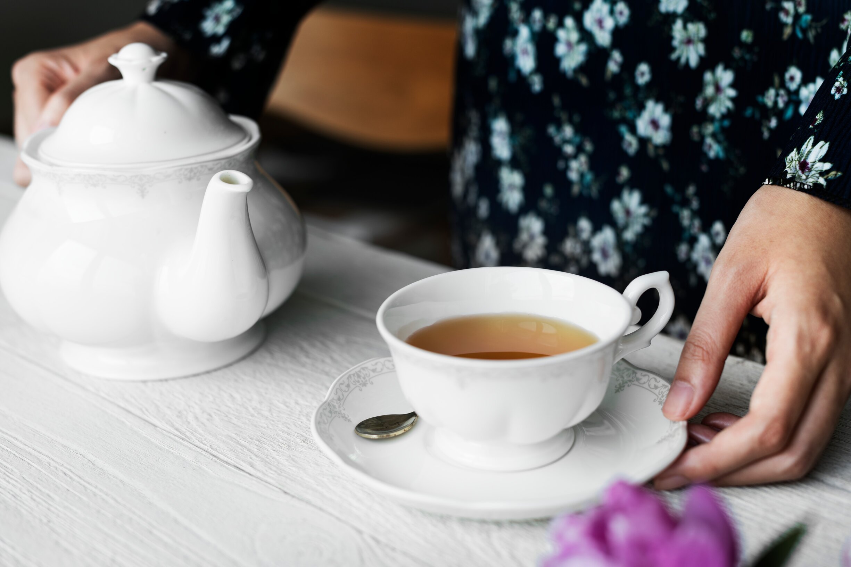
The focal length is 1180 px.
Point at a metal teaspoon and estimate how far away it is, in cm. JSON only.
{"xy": [386, 425], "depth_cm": 50.2}
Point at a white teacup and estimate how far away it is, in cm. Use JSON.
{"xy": [514, 388], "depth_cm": 44.1}
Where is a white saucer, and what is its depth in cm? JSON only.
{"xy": [498, 492], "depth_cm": 46.0}
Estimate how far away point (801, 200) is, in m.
0.516
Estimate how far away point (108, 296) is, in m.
0.541
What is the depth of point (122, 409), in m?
0.551
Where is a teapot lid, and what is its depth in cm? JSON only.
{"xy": [140, 120], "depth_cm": 54.5}
